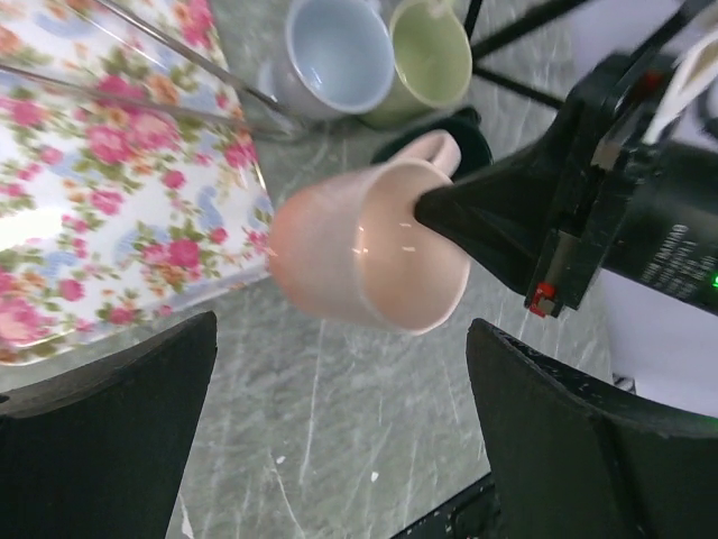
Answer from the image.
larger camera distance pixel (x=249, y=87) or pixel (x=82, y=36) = pixel (x=249, y=87)
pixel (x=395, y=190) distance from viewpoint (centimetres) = 24.3
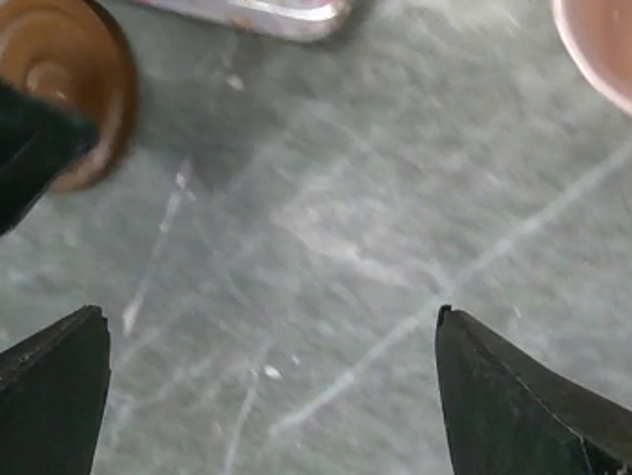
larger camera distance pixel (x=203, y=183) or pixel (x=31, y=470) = pixel (x=203, y=183)
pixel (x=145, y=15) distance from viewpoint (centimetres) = 36.0
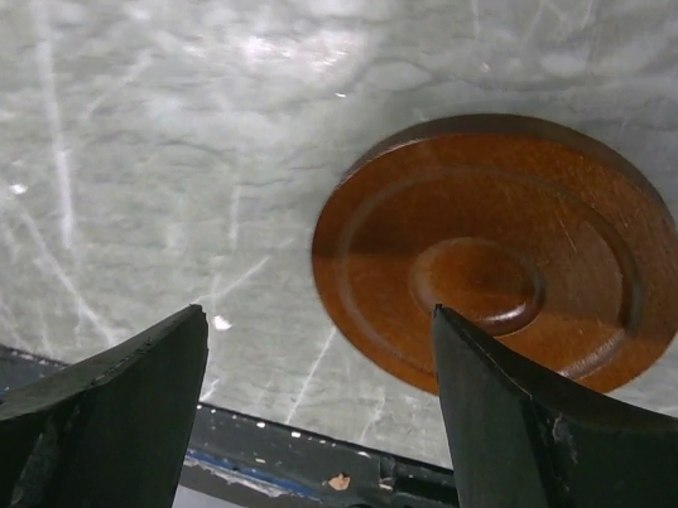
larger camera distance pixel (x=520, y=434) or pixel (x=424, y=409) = pixel (x=424, y=409)
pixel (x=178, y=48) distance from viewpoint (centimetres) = 14.6
